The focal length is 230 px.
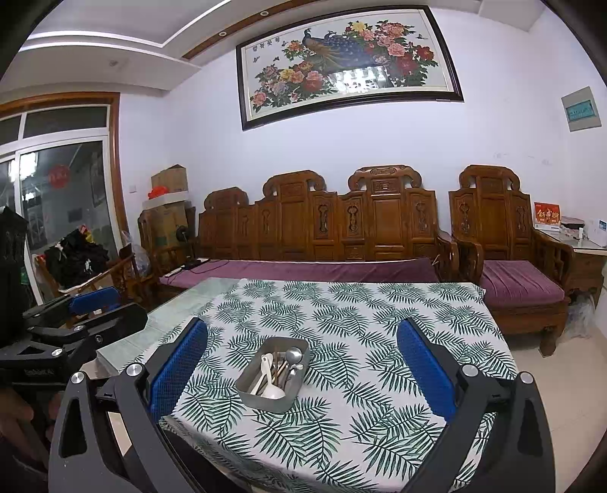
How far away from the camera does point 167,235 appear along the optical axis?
76.88 inches

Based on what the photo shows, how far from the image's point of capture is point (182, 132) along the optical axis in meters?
2.092

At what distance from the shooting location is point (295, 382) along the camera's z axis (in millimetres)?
458

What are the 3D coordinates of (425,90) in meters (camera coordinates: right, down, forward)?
(0.881, -1.187, 1.183)

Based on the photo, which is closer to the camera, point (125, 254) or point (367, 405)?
point (367, 405)

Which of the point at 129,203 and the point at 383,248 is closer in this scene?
the point at 383,248

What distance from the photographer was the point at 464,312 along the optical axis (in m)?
0.632

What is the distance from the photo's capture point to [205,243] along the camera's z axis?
219.2cm

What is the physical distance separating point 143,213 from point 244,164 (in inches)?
44.37

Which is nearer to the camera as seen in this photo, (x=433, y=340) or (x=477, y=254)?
(x=433, y=340)

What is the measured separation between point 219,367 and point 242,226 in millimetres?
1566

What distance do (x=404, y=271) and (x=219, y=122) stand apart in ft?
6.744

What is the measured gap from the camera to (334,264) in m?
1.590

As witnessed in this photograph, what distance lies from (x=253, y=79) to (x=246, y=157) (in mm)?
756

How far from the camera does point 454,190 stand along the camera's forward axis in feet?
4.385

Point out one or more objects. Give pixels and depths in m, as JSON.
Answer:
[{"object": "carved wooden sofa", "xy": [323, 228], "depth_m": 1.714}]

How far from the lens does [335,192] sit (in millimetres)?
1662

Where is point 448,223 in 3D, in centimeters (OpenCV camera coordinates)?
(103.5, -22.7, 141.7)
